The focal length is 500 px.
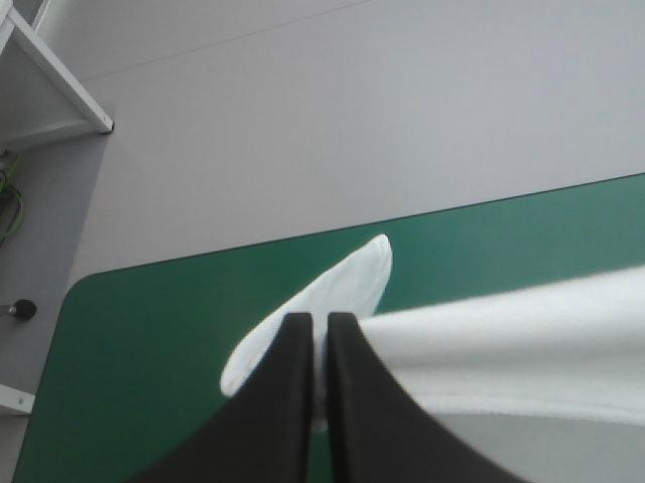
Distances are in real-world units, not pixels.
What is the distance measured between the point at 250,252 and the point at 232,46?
187.0 cm

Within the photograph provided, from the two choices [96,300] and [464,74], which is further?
[464,74]

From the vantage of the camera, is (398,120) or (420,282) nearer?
(420,282)

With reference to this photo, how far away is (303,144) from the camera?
1.723 m

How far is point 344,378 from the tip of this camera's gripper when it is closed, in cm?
3.4

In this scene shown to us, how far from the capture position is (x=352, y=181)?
61.46 inches

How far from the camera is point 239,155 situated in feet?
5.900

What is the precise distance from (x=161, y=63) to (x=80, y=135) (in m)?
0.483

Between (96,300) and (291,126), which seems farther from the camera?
(291,126)

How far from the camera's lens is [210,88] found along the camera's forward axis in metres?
2.075

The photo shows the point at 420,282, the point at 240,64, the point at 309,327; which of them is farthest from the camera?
the point at 240,64

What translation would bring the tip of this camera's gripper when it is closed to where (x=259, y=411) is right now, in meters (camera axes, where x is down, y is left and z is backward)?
(-0.002, 0.011, 0.044)

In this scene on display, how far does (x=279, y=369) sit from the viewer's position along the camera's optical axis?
88mm

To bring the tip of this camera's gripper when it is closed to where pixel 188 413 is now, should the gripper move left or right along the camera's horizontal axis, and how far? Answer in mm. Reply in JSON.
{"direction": "left", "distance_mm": 114}

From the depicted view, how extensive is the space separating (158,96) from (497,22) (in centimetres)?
138.0

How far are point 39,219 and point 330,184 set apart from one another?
45.73 inches

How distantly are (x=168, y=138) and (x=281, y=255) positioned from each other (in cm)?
161.6

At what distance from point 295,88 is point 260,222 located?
2.014 ft

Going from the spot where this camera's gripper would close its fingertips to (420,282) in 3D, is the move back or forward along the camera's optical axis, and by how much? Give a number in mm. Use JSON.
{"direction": "forward", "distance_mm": 327}

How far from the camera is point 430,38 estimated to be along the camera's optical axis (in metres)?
1.833

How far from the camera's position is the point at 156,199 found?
71.03 inches

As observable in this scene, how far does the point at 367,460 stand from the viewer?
0.205 feet

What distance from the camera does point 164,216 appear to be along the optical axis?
68.56 inches

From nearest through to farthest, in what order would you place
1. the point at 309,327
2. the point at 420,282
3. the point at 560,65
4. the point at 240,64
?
the point at 309,327, the point at 420,282, the point at 560,65, the point at 240,64

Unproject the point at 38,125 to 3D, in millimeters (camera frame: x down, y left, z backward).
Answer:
(-388, 1183, -2130)

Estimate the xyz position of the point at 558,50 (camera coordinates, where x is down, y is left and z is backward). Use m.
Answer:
(-0.535, -0.772, -1.618)

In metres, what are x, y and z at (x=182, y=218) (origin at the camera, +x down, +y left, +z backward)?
(0.007, 0.465, -1.710)
